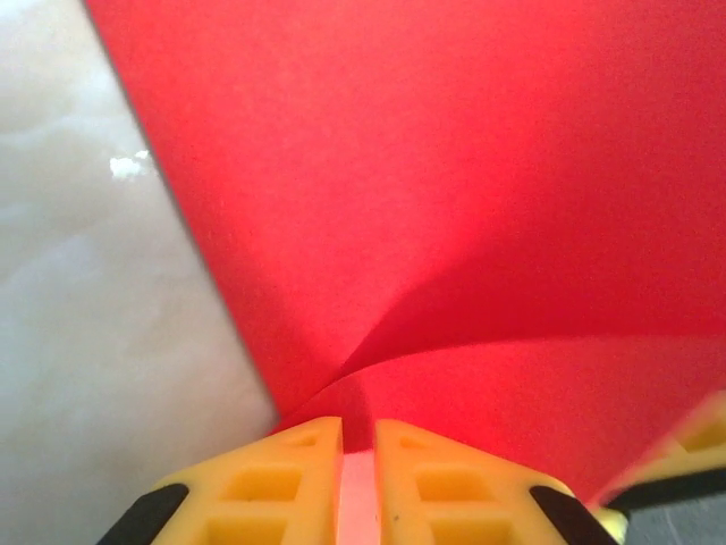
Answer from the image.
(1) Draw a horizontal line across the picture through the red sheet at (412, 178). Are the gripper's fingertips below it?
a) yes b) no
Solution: a)
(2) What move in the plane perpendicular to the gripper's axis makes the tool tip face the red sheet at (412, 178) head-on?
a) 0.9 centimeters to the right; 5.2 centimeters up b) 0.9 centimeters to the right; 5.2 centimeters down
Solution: a)
